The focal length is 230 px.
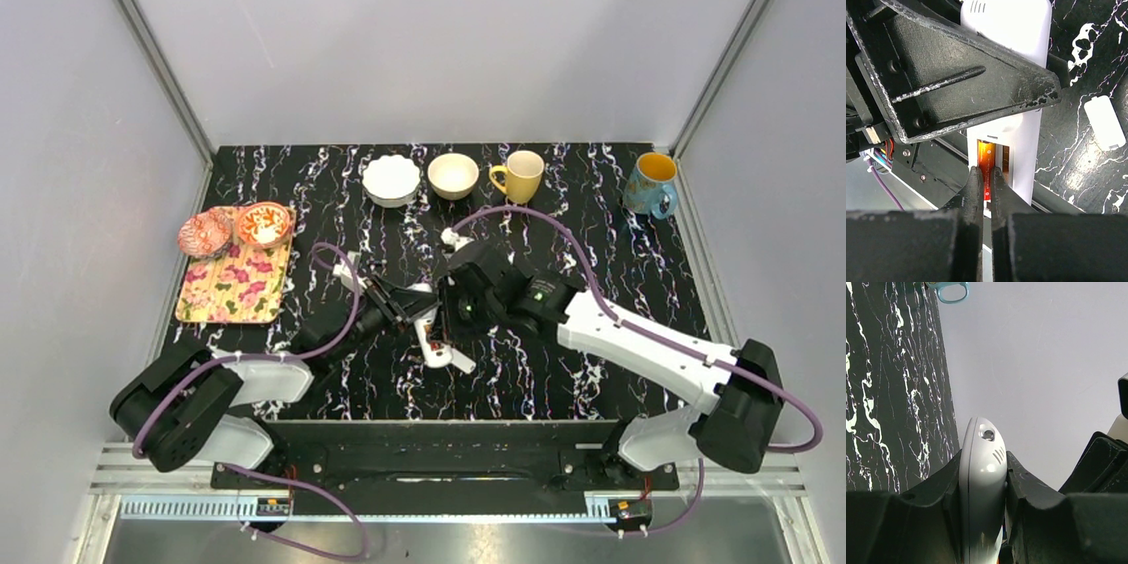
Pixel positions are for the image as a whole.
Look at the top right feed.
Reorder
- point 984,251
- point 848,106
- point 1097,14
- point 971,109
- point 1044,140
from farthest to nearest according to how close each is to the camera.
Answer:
1. point 1044,140
2. point 1097,14
3. point 848,106
4. point 971,109
5. point 984,251

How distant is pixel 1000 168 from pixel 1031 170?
19 millimetres

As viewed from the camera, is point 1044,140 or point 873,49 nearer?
point 873,49

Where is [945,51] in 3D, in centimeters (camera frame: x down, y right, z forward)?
(-4.2, -1.9, 10.8)

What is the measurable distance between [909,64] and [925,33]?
0.061 feet

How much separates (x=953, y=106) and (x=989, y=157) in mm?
38

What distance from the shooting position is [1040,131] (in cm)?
30.2

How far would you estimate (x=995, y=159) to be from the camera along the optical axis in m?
0.141

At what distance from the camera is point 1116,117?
0.825ft

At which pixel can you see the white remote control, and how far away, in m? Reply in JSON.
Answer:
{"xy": [1027, 147], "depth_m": 0.126}

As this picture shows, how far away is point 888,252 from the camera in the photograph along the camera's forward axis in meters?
0.031

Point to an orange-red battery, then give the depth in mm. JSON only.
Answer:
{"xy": [987, 154], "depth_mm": 137}

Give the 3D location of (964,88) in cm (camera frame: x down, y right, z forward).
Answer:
(-2.6, -1.1, 11.2)

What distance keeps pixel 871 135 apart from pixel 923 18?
64 millimetres

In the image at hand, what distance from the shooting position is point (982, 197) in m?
0.099

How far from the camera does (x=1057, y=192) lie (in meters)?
0.313

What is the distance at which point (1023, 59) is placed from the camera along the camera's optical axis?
9.8cm

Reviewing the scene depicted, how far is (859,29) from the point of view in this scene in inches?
4.11

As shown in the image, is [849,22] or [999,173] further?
[999,173]
